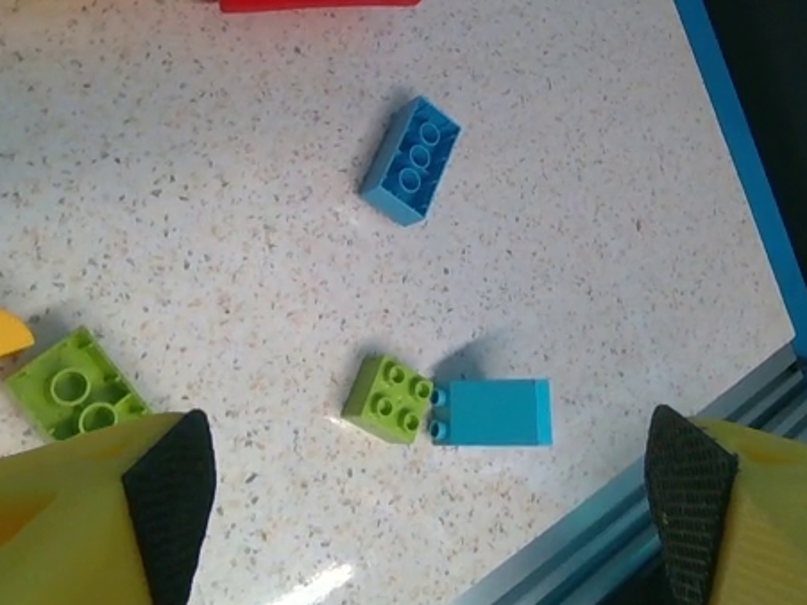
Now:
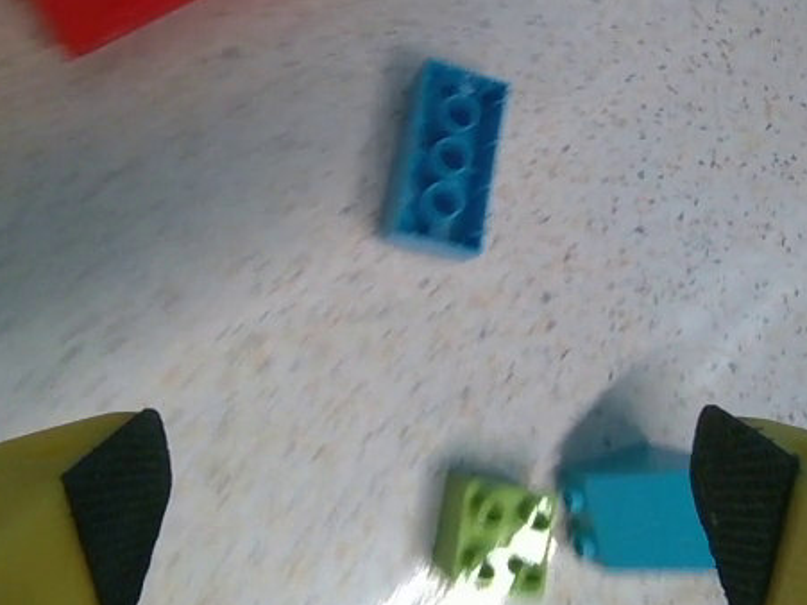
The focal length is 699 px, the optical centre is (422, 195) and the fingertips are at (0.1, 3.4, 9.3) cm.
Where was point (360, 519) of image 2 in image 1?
[304, 367]
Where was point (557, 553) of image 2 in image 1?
[420, 431]
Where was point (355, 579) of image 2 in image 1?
[292, 404]
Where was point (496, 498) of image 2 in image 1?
[401, 368]
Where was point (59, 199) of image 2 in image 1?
[174, 95]
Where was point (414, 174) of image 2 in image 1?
[394, 160]
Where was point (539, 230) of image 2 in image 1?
[451, 228]
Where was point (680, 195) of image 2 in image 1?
[536, 241]
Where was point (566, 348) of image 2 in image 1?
[451, 307]
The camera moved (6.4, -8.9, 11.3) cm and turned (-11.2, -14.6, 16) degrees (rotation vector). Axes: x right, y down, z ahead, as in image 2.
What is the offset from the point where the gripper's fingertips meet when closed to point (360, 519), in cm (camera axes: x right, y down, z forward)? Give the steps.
Same point in image 1: (304, 367)
Lens distortion: small
Corrected for the turn = (304, 367) rotated by (11.2, 14.6, -16) degrees = (514, 228)
Disparity in y = 228 - 519 = -291 px
Pixels from centre = 228 - 195 = 33 px
Depth = (focal length · move down - pixels from centre · move ahead) / disparity = (699 · (-8.9) - 33 · 11.3) / (-291) = (-6221.1 - 372.9) / (-291) = -6594 / (-291) = 22.7 cm
Right of the camera = (x - centre x) · depth / focal length = (360 - 422) · 22.7 / 699 = -2.0 cm
Down from the camera = (y - centre y) · depth / focal length = (519 - 195) · 22.7 / 699 = 10.5 cm
From the fingertips = (right, down, depth) - fingertips = (-2.0, 10.5, 22.7) - (0.1, 3.4, 9.3) = (-2.1, 7.1, 13.4) cm
Between the fingers? no
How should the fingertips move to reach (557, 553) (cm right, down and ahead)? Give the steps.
Same point in image 1: (420, 431)
Lens distortion: small
Corrected for the turn = (420, 431) rotated by (11.2, 14.6, -16) degrees = (643, 261)
Disparity in y = 261 - 553 = -292 px
Pixels from centre = 261 - 195 = 66 px
Depth = (focal length · move down - pixels from centre · move ahead) / disparity = (699 · (-8.9) - 66 · 11.3) / (-292) = (-6221.1 - 745.8) / (-292) = -6966.9 / (-292) = 23.9 cm
Right of the camera ≈ 4.7 cm
Down from the camera ≈ 12.4 cm
From the fingertips = (right, down, depth) - fingertips = (4.7, 12.4, 23.9) - (0.1, 3.4, 9.3) = (4.6, 9.0, 14.6) cm
Between the fingers? no
